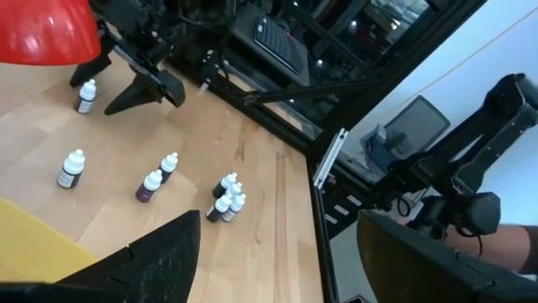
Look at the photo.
What distance lies between the white-capped bottle seen at (169, 162) and the tips of the gripper? Answer in centimetres.

29.2

right of the claw: the small bottle seen at (152, 180)?

nope

On which side, left or right, of the fingers is the red desk lamp?

left

